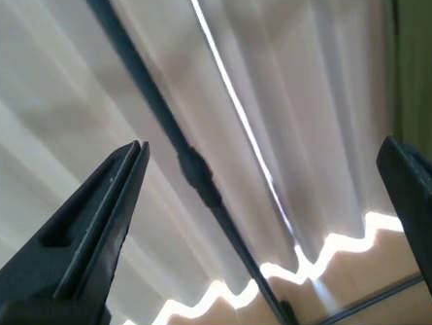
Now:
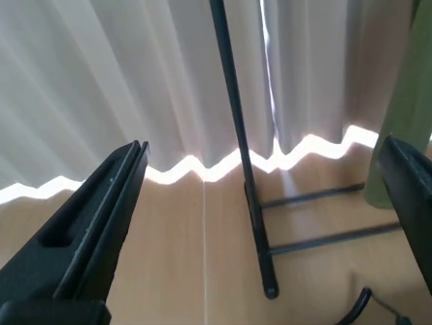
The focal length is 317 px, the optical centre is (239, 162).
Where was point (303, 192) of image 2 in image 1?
[343, 303]
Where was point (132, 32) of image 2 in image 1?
[140, 211]
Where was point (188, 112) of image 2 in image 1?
[208, 256]
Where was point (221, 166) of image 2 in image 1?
[250, 287]
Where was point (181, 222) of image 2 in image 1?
out of view
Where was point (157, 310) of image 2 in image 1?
out of view
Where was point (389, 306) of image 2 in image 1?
out of view
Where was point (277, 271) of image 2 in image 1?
out of view
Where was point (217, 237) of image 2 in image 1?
out of view
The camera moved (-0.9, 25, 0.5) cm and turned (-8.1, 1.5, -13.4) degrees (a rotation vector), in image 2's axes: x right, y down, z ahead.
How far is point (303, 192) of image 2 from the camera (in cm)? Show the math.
In image 1: (343, 303)
Lens distortion: small
With the camera's turn undone = (343, 303) rotated by (8.1, -1.5, 13.4) degrees = (300, 269)
Parallax in y = 269 - 192 = 77 px
Pixels from centre = 269 - 162 = 107 px
Depth = (focal length × move down - pixels from centre × move ahead) / parallax = (317 × 25 - 107 × 0.5) / 77 = (7925 - 53.5) / 77 = 7871.5 / 77 = 102.2 cm
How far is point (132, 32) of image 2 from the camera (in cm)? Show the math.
In image 1: (140, 211)
Lens distortion: small
With the camera's turn undone = (140, 211) rotated by (8.1, -1.5, 13.4) degrees = (128, 141)
Parallax in y = 141 - 32 = 109 px
Pixels from centre = 141 - 162 = -21 px
Depth = (focal length × move down - pixels from centre × move ahead) / parallax = (317 × 25 - (-21) × 0.5) / 109 = (7925 - (-10.5)) / 109 = 7935.5 / 109 = 72.8 cm
